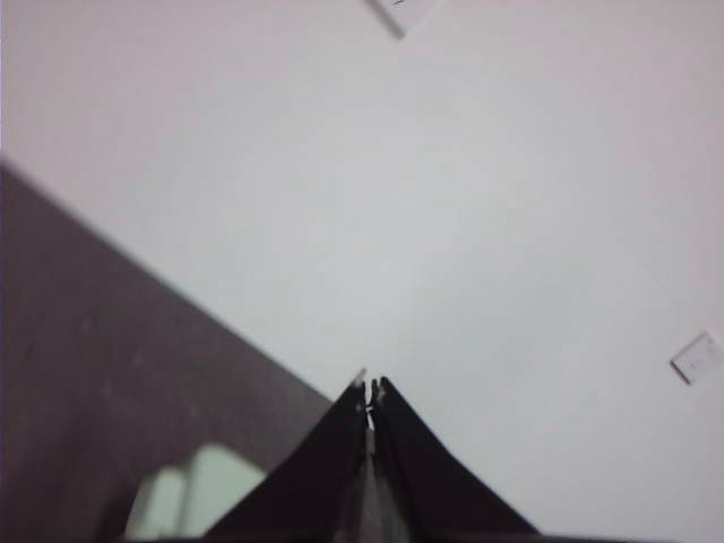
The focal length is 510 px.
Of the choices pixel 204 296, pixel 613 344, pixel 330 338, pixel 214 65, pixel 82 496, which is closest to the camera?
pixel 82 496

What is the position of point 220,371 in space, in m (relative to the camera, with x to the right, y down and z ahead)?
(-0.198, 0.131, 0.678)

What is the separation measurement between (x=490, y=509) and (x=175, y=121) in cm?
70.1

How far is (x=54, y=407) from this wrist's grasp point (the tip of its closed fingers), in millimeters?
423

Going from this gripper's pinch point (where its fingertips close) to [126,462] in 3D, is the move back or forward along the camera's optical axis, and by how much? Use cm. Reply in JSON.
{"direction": "forward", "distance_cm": 33.0}

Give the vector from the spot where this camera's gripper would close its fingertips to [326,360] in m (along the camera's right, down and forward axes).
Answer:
(-0.074, 0.117, 0.729)

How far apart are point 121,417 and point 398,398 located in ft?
1.529

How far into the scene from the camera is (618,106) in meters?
0.789

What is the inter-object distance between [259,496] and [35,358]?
18.91 inches

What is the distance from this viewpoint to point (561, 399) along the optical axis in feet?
3.233

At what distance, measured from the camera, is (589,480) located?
1082 millimetres

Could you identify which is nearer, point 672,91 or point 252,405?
point 252,405

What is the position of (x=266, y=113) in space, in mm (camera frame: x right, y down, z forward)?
(-141, -214, 697)

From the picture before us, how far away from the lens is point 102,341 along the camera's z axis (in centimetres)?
54.6

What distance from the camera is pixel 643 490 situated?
1.127 metres

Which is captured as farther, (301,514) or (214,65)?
(214,65)

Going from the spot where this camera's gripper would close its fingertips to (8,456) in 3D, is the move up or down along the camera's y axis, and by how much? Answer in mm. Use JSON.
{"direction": "down", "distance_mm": 105}

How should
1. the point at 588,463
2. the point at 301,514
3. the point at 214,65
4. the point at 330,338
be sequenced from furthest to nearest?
1. the point at 588,463
2. the point at 330,338
3. the point at 214,65
4. the point at 301,514

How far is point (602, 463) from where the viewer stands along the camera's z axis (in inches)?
42.16

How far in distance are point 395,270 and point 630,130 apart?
427 millimetres

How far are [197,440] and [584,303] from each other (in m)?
0.680

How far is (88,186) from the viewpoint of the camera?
2.232 feet

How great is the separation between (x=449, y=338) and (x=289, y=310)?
0.923 feet

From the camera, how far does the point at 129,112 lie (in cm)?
66.0

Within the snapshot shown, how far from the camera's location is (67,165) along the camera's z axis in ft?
2.185

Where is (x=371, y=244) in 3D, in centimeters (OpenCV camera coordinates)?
(0.2, -4.2, 79.4)

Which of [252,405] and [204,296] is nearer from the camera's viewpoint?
[252,405]
